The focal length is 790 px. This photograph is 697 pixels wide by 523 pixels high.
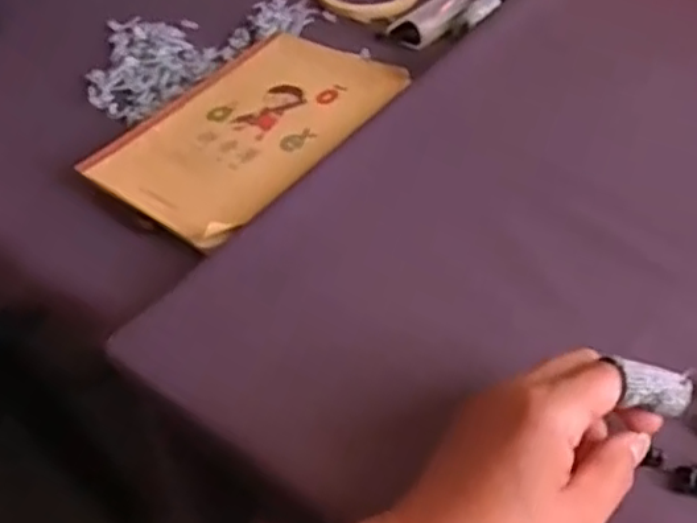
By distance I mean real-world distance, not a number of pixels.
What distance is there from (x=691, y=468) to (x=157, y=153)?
0.412 m

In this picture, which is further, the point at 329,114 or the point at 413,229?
the point at 329,114

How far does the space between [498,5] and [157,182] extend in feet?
1.048

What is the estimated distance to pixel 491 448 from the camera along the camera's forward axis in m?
0.308

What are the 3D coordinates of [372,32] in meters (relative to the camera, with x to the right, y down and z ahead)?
(0.021, -0.199, 0.688)

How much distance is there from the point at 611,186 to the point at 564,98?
8.2cm

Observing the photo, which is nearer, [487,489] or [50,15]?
[487,489]

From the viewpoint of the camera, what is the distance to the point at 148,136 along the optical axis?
600 mm

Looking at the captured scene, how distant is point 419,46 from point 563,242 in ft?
0.817

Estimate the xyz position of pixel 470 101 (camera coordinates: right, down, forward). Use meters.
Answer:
(0.086, -0.113, 0.551)

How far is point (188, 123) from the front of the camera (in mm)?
608

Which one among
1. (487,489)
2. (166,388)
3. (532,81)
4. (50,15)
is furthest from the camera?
(50,15)

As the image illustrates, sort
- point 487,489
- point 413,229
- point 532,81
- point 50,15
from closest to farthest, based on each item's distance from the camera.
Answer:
point 487,489
point 413,229
point 532,81
point 50,15

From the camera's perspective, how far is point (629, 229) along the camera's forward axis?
0.481m

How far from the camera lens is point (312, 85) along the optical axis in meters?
0.620

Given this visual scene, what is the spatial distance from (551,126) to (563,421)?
0.282 m

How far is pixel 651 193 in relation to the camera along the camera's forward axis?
1.621 feet

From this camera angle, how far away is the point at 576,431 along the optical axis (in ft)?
1.010

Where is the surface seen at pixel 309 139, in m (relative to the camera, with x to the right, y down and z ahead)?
(-0.028, -0.088, 0.574)

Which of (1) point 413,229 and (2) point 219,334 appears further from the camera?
(1) point 413,229

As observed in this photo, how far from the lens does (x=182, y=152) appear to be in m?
0.584

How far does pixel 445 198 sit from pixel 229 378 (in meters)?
0.185

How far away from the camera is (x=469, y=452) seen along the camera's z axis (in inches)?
12.40
